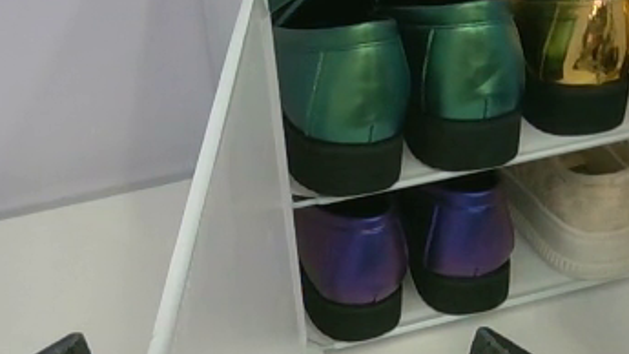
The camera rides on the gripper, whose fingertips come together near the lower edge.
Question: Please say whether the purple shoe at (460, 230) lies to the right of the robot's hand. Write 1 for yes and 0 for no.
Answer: 1

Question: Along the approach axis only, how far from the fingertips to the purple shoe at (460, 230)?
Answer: approximately 26.8 cm

